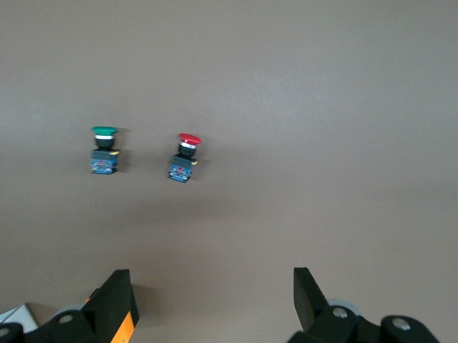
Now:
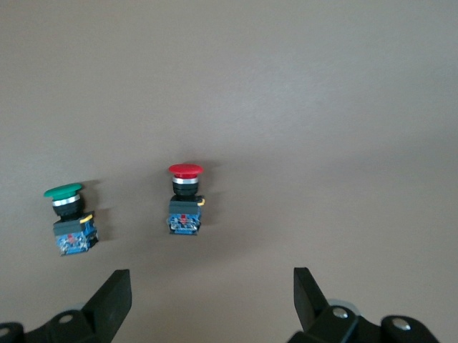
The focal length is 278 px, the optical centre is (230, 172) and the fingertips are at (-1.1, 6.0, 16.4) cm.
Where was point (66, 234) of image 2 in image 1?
[99, 159]
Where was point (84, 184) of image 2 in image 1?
[118, 129]
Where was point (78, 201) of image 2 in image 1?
[111, 140]
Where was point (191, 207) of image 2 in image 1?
[187, 164]
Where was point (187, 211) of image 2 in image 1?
[184, 166]
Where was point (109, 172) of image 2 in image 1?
[137, 126]
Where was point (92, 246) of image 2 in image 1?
[113, 173]
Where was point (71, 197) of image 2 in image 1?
[108, 136]
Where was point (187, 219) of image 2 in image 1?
[182, 171]
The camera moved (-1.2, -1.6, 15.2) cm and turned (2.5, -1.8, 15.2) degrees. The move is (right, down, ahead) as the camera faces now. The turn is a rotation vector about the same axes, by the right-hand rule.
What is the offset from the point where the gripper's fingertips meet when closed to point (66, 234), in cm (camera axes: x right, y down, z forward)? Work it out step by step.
Same point in image 1: (99, 159)
Lens distortion: small
With the camera's turn undone = (99, 159) rotated by (-2.5, 1.8, -15.2) degrees = (112, 204)
Disparity in x = 112 - 66 = 46 px
Pixels from centre = 112 - 230 = -118 px
Depth = (focal length * move right - pixels from centre * move ahead) / disparity = (278 * (-1.2) - (-118) * 15.2) / 46 = (-333.6 - (-1793.6)) / 46 = 1460 / 46 = 31.7 cm
Right of the camera ≈ -18.9 cm
Down from the camera ≈ 7.1 cm
From the fingertips = (right, down, depth) - fingertips = (-18.9, 7.1, 31.7) - (-1.1, 6.0, 16.4) = (-17.8, 1.1, 15.3) cm
Would the fingertips close on that exact spot? no
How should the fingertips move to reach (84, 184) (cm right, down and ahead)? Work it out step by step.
Same point in image 1: (118, 129)
Lens distortion: small
With the camera's turn undone = (118, 129) rotated by (-2.5, 1.8, -15.2) degrees = (123, 171)
Disparity in x = 123 - 84 = 39 px
Pixels from centre = 123 - 230 = -107 px
Depth = (focal length * move right - pixels from centre * move ahead) / disparity = (278 * (-1.2) - (-107) * 15.2) / 39 = (-333.6 - (-1626.4)) / 39 = 1292.8 / 39 = 33.1 cm
Right of the camera ≈ -17.6 cm
Down from the camera ≈ 1.4 cm
From the fingertips = (right, down, depth) - fingertips = (-17.6, 1.4, 33.1) - (-1.1, 6.0, 16.4) = (-16.5, -4.6, 16.7) cm
Would the fingertips close on that exact spot? no
